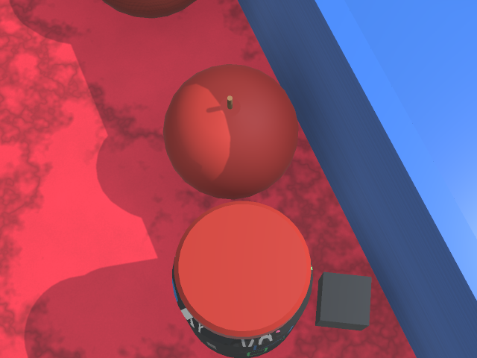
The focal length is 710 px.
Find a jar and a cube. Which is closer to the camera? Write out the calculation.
Jar: pixel (242, 278), depth ~ 28.6 cm
Cube: pixel (343, 301), depth ~ 35.5 cm
Depths: 28.6 < 35.5
Answer: jar
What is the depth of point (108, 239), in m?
0.390
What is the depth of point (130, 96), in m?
0.417
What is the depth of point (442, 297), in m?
0.294
